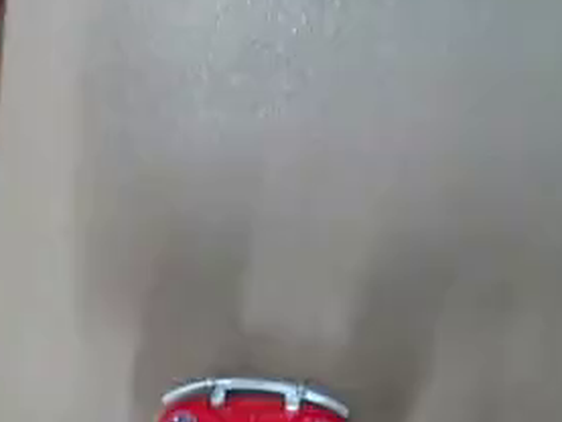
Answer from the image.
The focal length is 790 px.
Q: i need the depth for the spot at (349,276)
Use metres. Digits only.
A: 0.185
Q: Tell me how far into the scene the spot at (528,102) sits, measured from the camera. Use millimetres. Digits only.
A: 180
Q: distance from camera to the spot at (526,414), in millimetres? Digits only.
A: 184
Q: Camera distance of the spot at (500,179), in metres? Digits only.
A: 0.181
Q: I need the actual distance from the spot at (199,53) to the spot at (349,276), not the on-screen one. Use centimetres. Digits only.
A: 6.2
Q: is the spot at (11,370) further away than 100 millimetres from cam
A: Yep
